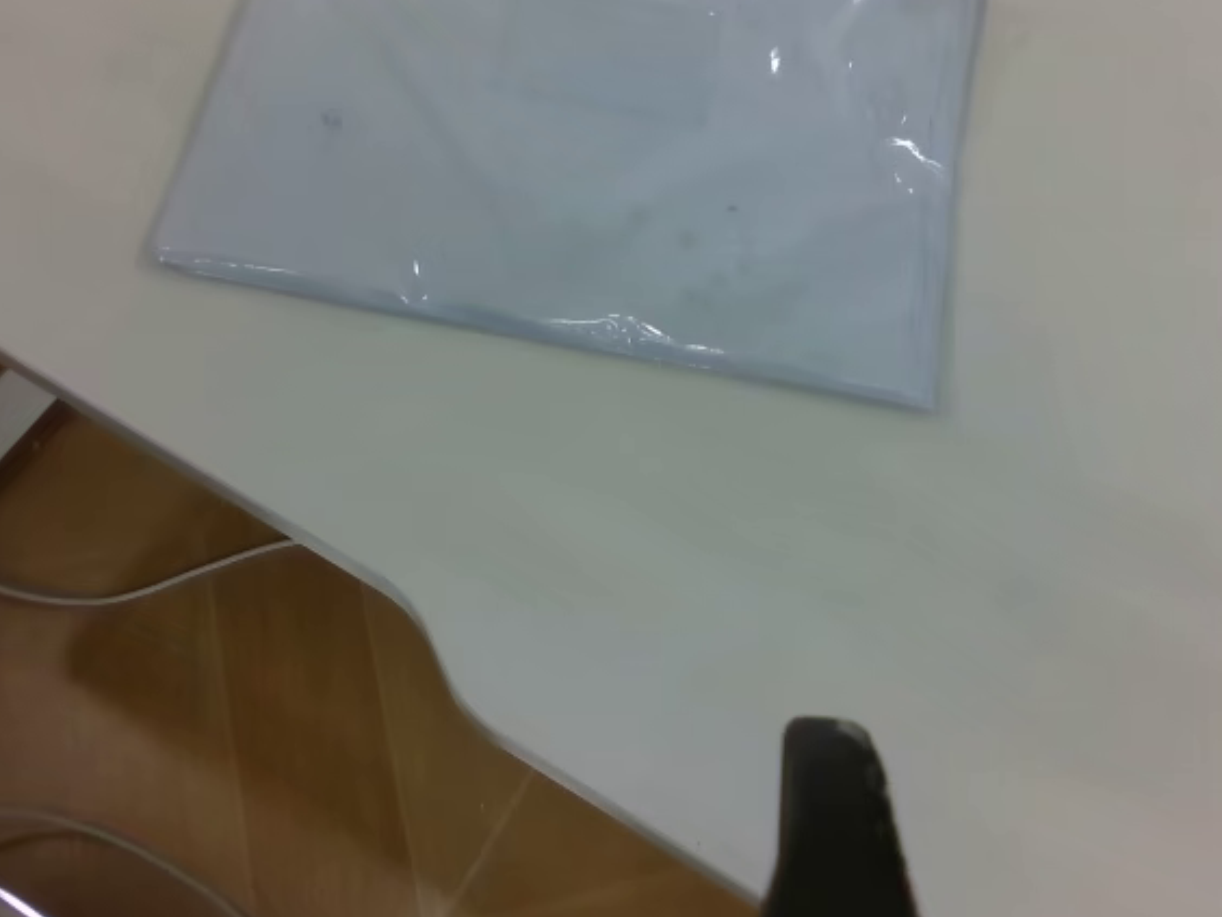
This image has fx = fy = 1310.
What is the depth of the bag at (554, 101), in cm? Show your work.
True span ≈ 31.3 cm
Edges: (221, 51), (956, 162)
Apparent span = sqrt((956 - 221)^2 + (162 - 51)^2) = 743 px
Depth = focal length * true span / apparent span = 1310 * 31.3 / 743 = 55.2 cm
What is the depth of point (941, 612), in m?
0.475
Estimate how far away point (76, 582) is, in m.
1.285
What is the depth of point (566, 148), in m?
0.549
